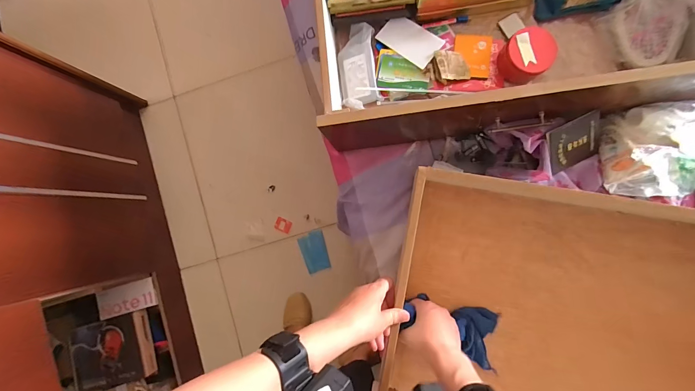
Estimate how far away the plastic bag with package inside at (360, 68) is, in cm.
57.4
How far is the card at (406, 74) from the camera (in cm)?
56.0
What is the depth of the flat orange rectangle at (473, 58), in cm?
55.7
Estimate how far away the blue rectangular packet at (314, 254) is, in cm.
110.1
